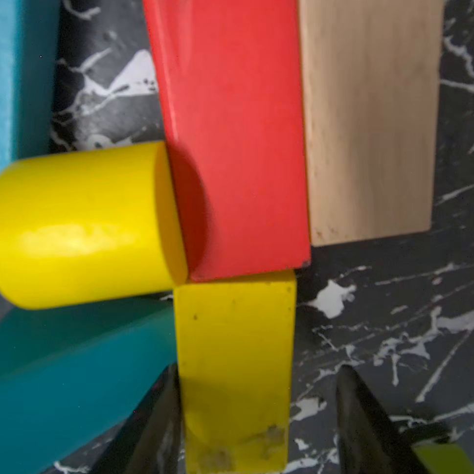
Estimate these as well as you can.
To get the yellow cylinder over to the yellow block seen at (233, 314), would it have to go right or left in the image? right
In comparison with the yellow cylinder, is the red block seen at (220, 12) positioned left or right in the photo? right
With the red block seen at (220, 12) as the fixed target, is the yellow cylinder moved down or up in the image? up
